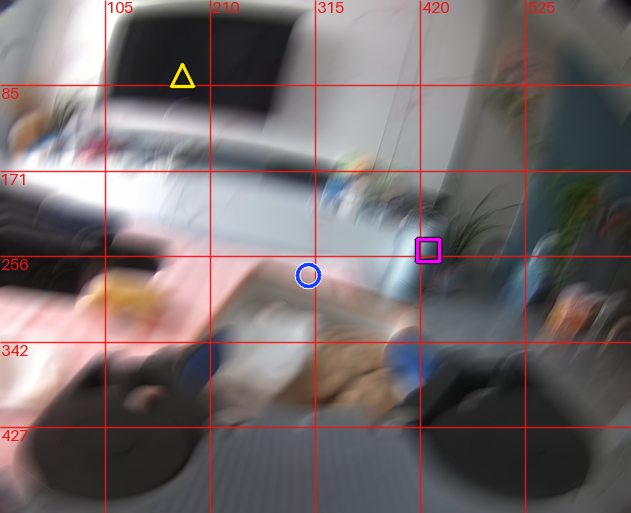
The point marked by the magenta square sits 145.8cm from the camera.
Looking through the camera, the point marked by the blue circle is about 62.1cm away.
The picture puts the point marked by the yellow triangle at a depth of 135.6cm.
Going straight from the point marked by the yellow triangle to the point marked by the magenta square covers 173.1cm.
